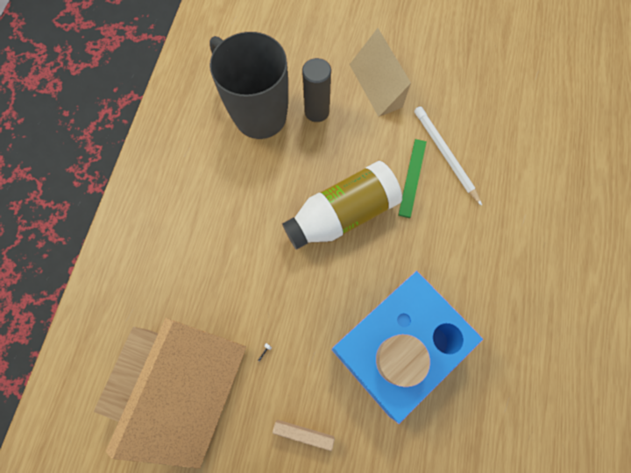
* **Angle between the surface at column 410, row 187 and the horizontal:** 0°
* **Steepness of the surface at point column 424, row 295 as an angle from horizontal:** 0°
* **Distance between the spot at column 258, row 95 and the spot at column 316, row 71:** 7 cm
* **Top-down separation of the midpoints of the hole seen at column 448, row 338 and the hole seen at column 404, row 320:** 4 cm
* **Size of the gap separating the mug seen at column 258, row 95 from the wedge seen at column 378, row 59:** 9 cm
